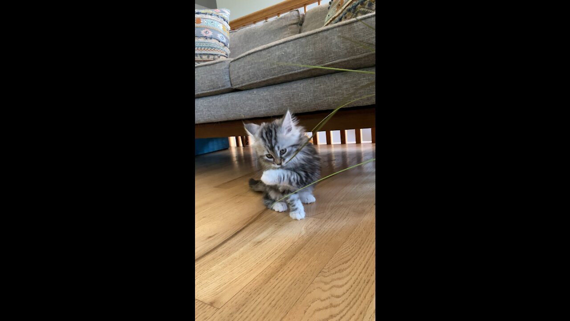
### Of the patterned throw pillow at 211,34 and the gray couch at 280,80, which sits deeper in the scene? Reply in plain English.
The patterned throw pillow is more distant.

